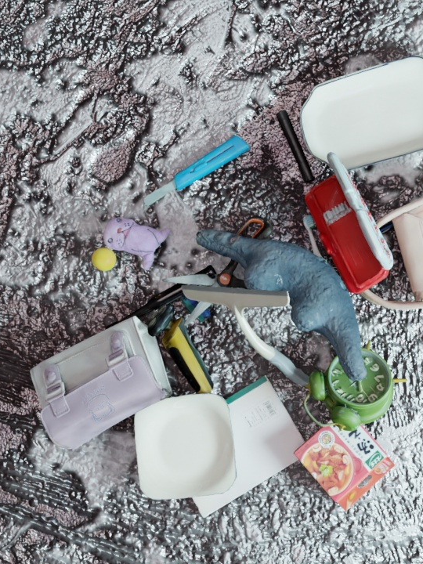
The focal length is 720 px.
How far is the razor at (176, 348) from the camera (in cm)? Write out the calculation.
Edge pixels: (155, 313), (212, 387)
True size parallel to the image plane ≈ 15.6 cm
Apparent size = √((212 - 155)² + (387 - 313)²) = 93 px
Depth = focal length × true size / apparent size = 720 × 15.6 / 93 = 120.8 cm
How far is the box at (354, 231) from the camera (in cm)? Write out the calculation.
Edge pixels: (327, 154), (389, 269)
True size parallel to the image plane ≈ 20.6 cm
Apparent size = √((389 - 327)² + (269 - 154)²) = 131 px
Depth = focal length × true size / apparent size = 720 × 20.6 / 131 = 113.2 cm
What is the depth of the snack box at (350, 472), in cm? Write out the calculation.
Edge pixels: (318, 429), (370, 488)
True size parallel to the image plane ≈ 12.6 cm
Apparent size = √((370 - 318)² + (488 - 429)²) = 79 px
Depth = focal length × true size / apparent size = 720 × 12.6 / 79 = 114.8 cm
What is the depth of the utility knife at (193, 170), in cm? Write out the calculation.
Edge pixels: (143, 203), (245, 140)
True size parallel to the image plane ≈ 20.5 cm
Apparent size = √((245 - 143)² + (203 - 140)²) = 120 px
Depth = focal length × true size / apparent size = 720 × 20.5 / 120 = 123.0 cm
